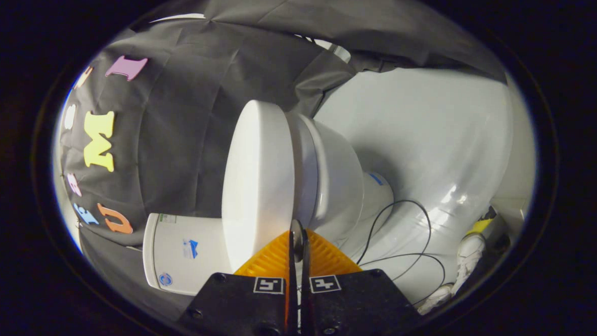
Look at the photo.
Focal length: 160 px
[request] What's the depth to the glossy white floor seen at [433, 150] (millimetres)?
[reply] 373 mm
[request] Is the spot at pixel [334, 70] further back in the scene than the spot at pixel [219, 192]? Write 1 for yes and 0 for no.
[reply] 0
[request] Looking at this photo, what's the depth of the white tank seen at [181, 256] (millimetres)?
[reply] 310 mm
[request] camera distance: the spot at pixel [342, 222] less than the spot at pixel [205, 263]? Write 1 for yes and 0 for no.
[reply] 1
